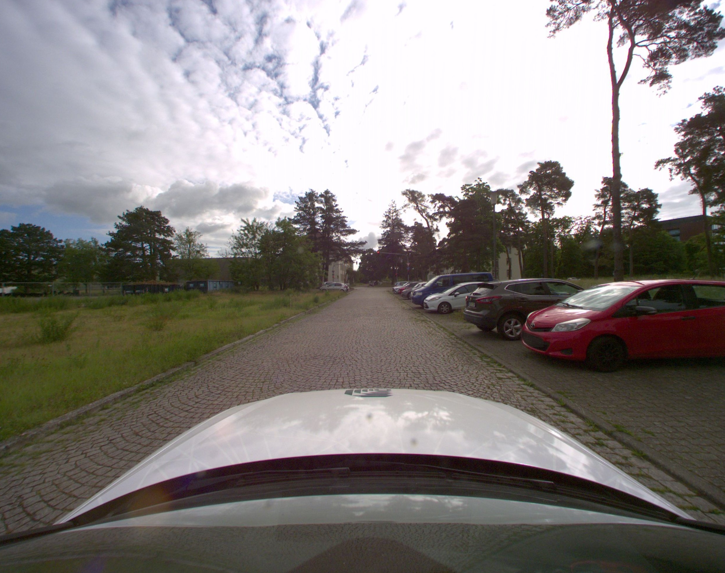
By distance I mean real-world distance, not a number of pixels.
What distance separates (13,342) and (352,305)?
14244 millimetres

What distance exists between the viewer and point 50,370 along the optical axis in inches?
206

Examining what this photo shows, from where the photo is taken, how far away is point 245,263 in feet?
118

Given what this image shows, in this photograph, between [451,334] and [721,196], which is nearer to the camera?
[451,334]

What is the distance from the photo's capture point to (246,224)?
38.9 m

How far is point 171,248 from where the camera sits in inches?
2624

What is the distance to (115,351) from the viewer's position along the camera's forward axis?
22.0 ft

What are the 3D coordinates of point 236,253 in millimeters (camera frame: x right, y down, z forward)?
(-17806, -4678, 40179)

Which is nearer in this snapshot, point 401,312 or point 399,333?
point 399,333

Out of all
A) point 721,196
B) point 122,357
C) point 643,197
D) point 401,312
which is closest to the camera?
point 122,357

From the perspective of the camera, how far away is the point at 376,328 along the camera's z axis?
9.38 meters

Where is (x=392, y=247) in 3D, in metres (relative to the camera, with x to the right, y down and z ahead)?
(8.44, -10.81, 79.06)

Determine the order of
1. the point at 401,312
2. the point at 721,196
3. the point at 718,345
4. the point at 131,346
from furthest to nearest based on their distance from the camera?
the point at 721,196, the point at 401,312, the point at 131,346, the point at 718,345

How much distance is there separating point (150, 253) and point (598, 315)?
7701 cm

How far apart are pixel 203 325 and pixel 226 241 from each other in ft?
99.9

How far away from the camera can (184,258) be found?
67277 millimetres

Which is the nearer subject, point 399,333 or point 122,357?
point 122,357

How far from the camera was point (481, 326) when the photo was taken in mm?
7709

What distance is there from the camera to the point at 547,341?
5.14 metres

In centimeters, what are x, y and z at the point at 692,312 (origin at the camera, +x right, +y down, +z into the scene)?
(548, 41, 470)

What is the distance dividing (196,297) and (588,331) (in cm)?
2925

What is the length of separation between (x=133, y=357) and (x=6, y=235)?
93.6 metres

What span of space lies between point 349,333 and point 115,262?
225ft
